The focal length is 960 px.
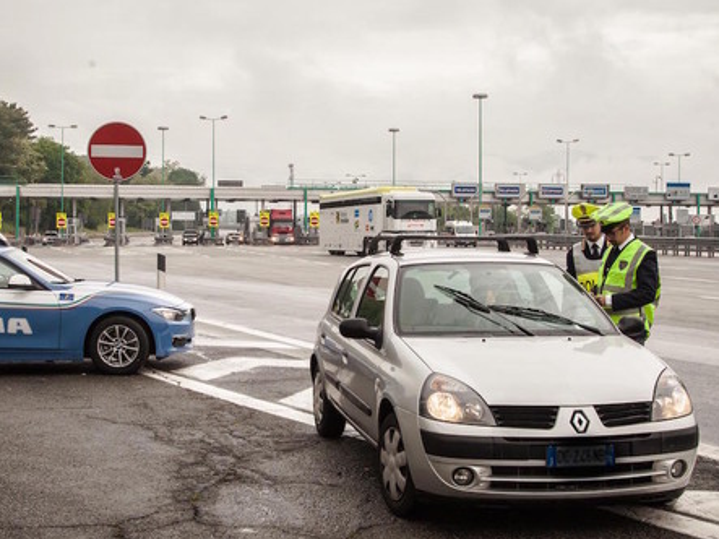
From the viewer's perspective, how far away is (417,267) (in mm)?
6338

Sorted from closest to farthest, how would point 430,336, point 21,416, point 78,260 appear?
point 430,336 < point 21,416 < point 78,260

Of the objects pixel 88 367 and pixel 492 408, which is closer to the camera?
pixel 492 408

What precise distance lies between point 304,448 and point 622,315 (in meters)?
2.54

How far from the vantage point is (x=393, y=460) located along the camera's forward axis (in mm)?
5287

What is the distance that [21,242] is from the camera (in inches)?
2889

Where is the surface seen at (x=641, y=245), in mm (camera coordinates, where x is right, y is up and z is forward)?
(2032, 172, 6988)

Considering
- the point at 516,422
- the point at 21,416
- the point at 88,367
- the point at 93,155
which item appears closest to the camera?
the point at 516,422

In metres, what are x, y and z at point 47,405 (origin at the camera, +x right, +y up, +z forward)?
(-2.72, -1.18, 8.32)

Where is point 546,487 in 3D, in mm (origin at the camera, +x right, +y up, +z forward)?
(914, -1070, 4791)

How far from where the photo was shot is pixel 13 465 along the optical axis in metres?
6.23

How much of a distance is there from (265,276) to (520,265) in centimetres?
2242

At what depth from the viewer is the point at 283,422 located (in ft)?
25.4

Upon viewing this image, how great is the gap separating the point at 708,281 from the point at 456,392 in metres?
24.4

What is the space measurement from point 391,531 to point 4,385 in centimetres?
564

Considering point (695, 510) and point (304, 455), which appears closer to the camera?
point (695, 510)

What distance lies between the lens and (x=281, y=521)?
512 cm

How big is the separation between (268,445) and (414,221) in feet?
126

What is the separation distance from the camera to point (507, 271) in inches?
254

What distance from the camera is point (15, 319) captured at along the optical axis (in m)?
9.63

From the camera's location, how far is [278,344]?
41.5 feet

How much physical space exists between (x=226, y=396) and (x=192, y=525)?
3.82m
